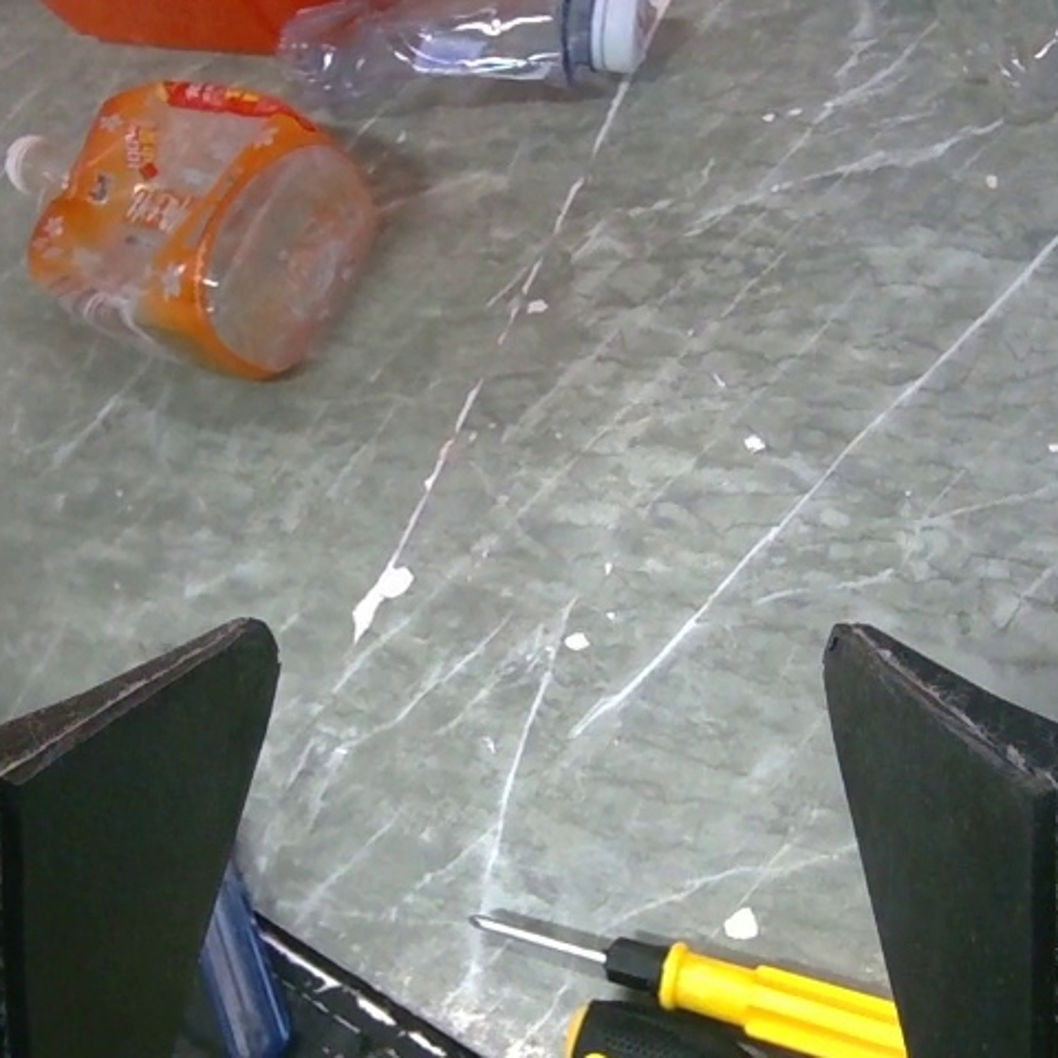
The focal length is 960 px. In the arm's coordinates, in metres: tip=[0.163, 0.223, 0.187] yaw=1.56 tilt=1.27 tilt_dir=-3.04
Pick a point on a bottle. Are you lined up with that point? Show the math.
Bottle: pixel (208, 219)
Going straight down, the gripper lands at: (759, 777)
Error right in the image: about -0.184 m
Error up in the image: about 0.208 m
Image right, in the arm's axes = (cos(yaw), sin(yaw)) = (cos(1.56), sin(1.56)) = (0.011, 1.000)
Image up, in the arm's axes = (-sin(yaw), cos(yaw)) = (-1.000, 0.011)
Move = error right * image right + error up * image up = -0.184 * (0.011, 1.000) + 0.208 * (-1.000, 0.011) = (-0.210, -0.182) m
Target = tip + move = (0.163, 0.223) + (-0.210, -0.182) = (-0.047, 0.041) m
Length of the move = sqrt((-0.210)^2 + (-0.182)^2) = 0.278 m
Lined up (within 0.02 m)? 0.278 >= 0.02, so no
